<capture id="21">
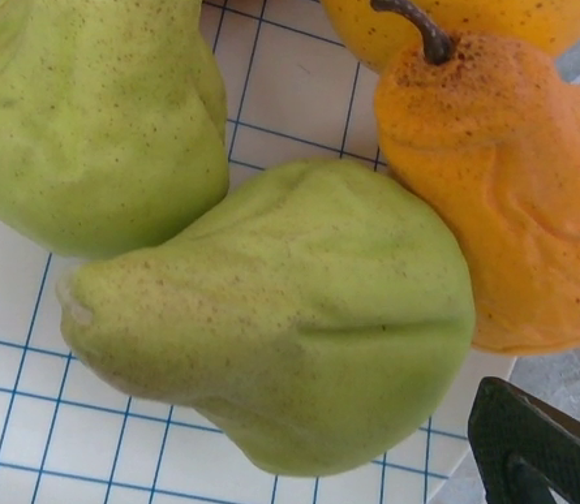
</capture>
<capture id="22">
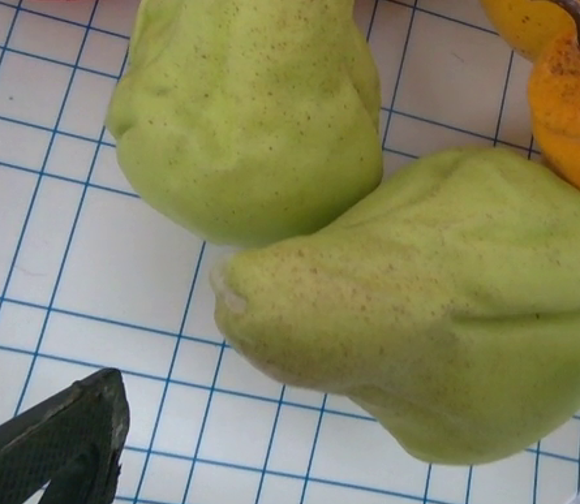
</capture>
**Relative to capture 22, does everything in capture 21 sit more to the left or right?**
Left.

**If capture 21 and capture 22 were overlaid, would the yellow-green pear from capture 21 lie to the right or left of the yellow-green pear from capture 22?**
Left.

